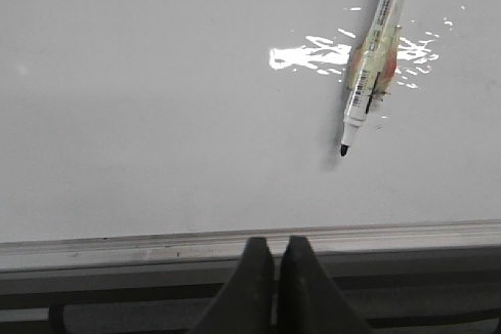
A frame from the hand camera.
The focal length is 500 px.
### How far is the marker from the end effector fingertips?
a) 218 millimetres
b) 414 millimetres
a

### What is the remaining forward travel for the fingers to reach the whiteboard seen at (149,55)?
a) 487 millimetres
b) 226 millimetres
b

### How far across, left or right, is the whiteboard from the jaws?
a) left by 80 millimetres
b) right by 80 millimetres
a

